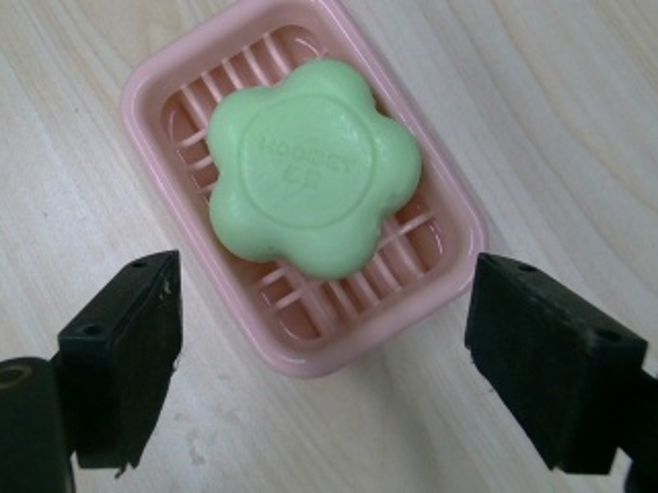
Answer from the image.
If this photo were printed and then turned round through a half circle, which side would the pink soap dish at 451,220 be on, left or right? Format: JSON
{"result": "left"}
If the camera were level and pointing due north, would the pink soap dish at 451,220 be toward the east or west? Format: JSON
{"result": "east"}
